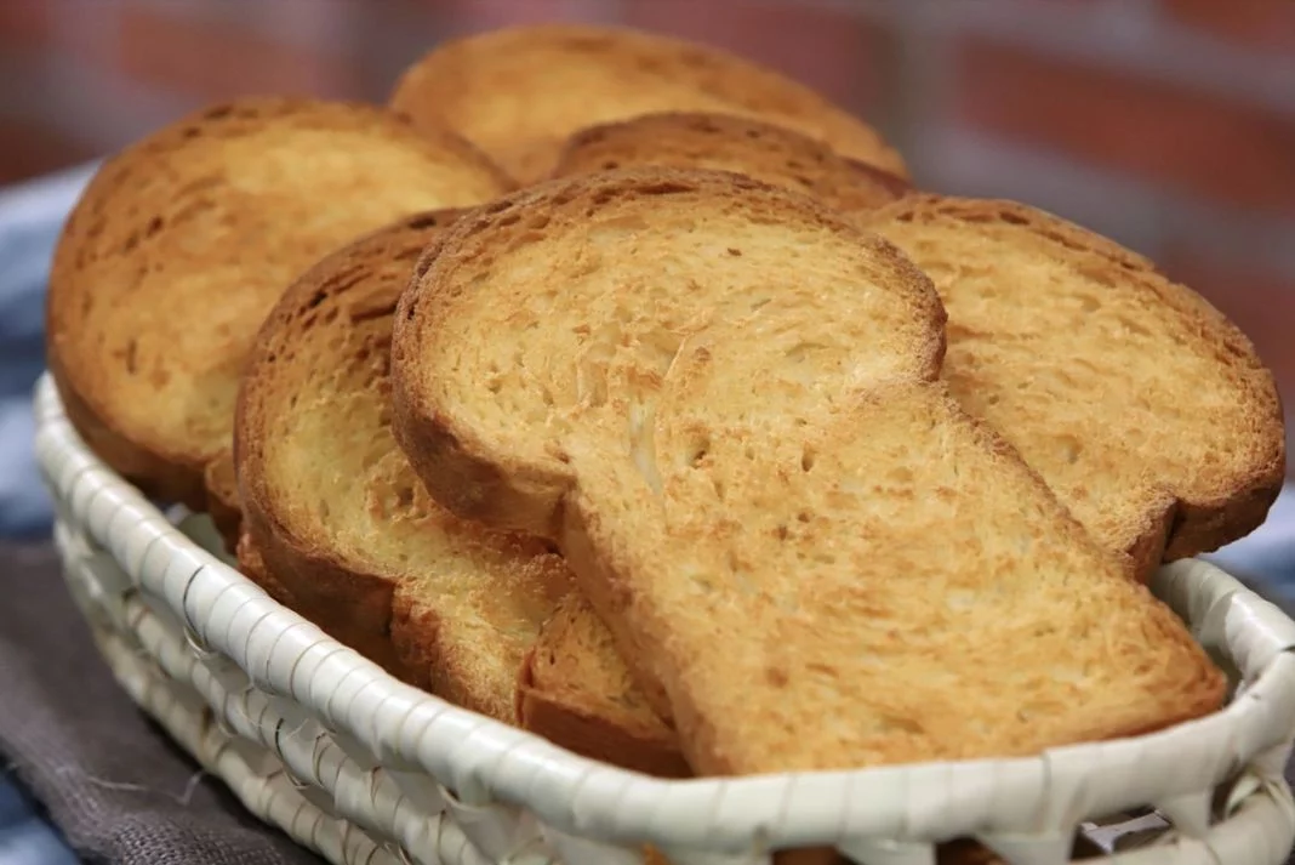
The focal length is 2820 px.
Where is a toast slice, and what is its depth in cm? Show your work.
Pixel: (768, 481)
Edge pixels: (438, 248), (1130, 733)
Size in pixels = √((1130 - 438)² + (733 - 248)²) = 845 px
Physical size ≈ 11.0 cm
Depth = focal length × physical size / size in pixels = 2820 × 11.0 / 845 = 36.7 cm
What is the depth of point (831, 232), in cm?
40.6
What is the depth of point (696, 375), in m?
0.378
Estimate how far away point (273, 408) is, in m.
0.415
